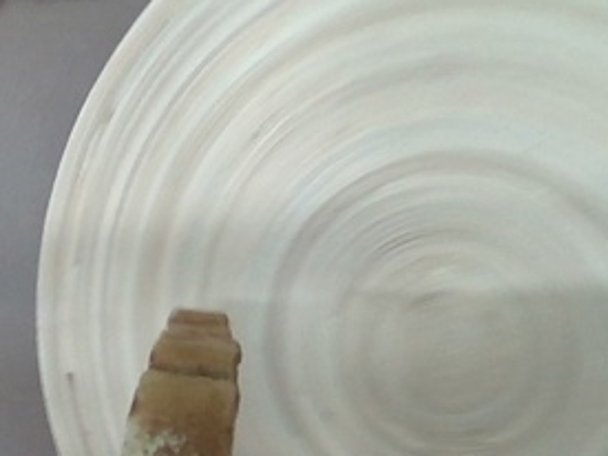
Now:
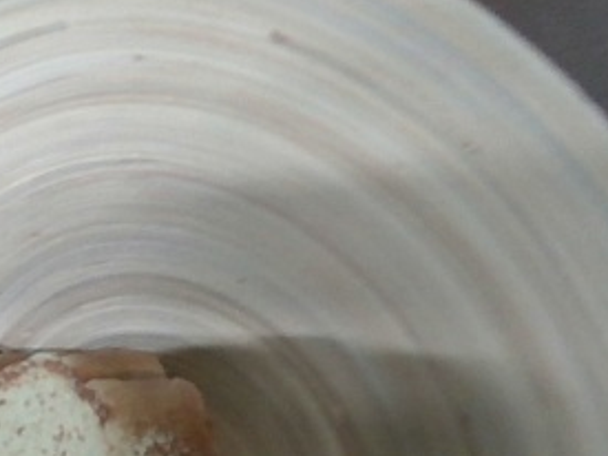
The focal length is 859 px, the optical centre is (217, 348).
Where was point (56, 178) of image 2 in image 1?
[374, 82]
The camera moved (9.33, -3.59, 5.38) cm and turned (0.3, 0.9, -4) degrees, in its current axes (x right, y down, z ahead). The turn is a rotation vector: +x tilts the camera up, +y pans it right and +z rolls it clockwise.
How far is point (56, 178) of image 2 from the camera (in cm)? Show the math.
In image 1: (374, 82)
Lens distortion: small
With the camera's turn undone = (374, 82) rotated by (-0.3, -0.9, 4) degrees = (378, 99)
Disparity in x = 378 - 56 = 322 px
Pixels from centre = 378 - 217 = 161 px
Depth = (focal length * move right - pixels from centre * move ahead) / disparity = (859 * 9.33 - 161 * 5.38) / 322 = (8014.47 - 866.18) / 322 = 7148.29 / 322 = 22.2 cm
